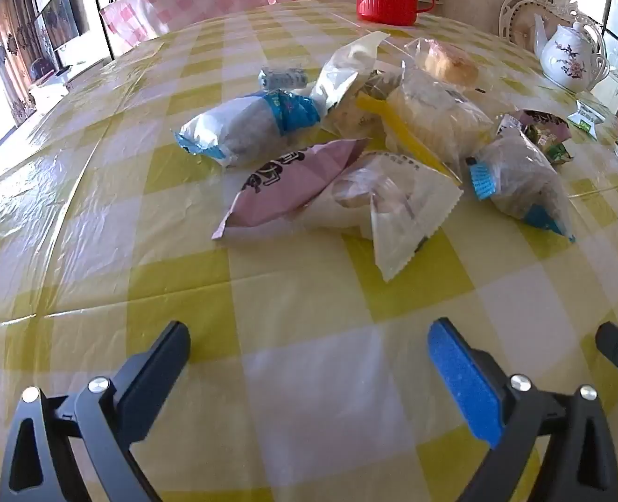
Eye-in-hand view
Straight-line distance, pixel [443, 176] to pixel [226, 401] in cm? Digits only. 14.2
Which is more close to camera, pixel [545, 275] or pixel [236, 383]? pixel [236, 383]
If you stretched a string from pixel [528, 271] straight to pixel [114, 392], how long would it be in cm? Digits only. 19.7
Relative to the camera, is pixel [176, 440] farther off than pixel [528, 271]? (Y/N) N
